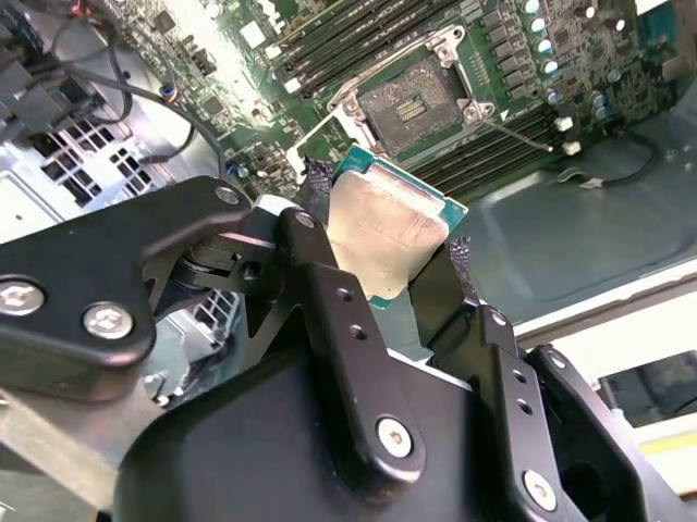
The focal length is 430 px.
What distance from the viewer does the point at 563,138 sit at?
0.985 feet

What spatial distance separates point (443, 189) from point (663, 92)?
0.161m

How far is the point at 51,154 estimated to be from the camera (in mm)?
270

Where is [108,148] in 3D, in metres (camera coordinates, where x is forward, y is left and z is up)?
(0.320, 0.178, 0.082)

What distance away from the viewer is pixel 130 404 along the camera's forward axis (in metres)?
0.063

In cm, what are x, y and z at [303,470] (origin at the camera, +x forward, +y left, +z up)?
(5.8, 0.6, -2.9)

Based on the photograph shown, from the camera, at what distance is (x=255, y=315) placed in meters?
0.108

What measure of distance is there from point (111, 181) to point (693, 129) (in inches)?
14.67

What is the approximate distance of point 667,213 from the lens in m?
0.239

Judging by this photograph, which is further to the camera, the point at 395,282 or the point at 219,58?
the point at 219,58

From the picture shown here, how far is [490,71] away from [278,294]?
25.3 centimetres

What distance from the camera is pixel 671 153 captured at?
26.5cm

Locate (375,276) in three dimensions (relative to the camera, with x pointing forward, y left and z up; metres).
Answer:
(0.156, -0.010, -0.006)

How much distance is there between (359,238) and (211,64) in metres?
0.216

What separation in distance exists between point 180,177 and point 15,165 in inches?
4.73

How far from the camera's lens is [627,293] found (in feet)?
0.681

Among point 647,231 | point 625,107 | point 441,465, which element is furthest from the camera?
point 625,107

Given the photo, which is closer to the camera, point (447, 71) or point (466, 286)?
point (466, 286)

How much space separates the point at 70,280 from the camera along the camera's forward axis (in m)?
0.063

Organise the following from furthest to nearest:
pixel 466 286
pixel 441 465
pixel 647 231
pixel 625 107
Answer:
pixel 625 107 → pixel 647 231 → pixel 466 286 → pixel 441 465

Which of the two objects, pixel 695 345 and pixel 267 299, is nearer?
pixel 267 299

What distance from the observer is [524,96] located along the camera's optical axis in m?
0.298
